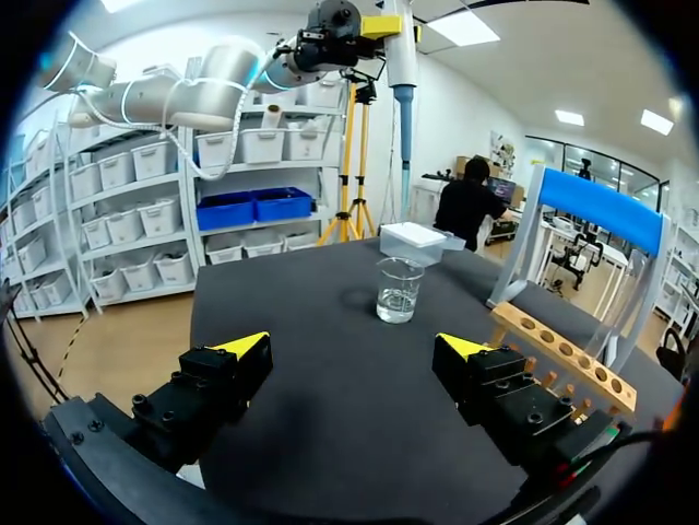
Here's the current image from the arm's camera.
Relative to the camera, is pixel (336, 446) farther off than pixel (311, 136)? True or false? False.
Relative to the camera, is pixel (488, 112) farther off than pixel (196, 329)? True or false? True.
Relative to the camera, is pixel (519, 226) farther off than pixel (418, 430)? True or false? True.
